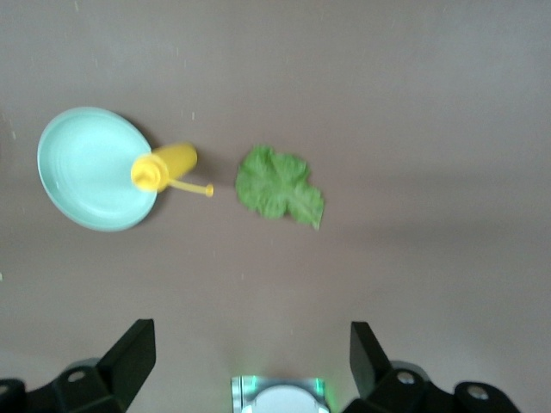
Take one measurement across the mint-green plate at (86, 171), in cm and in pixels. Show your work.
Actual size ≈ 20.4 cm
Edge pixels: (87, 107), (103, 231)
Apparent size = √((103 - 87)² + (231 - 107)²) = 125 px
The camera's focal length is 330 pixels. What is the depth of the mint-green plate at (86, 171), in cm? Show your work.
Depth = focal length · actual size / apparent size = 330 · 20.4 / 125 = 53.9 cm
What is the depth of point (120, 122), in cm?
51.1
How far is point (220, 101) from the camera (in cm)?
51.7
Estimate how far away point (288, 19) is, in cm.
47.8
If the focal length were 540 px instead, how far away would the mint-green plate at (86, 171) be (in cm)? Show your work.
Depth = focal length · actual size / apparent size = 540 · 20.4 / 125 = 88.1 cm
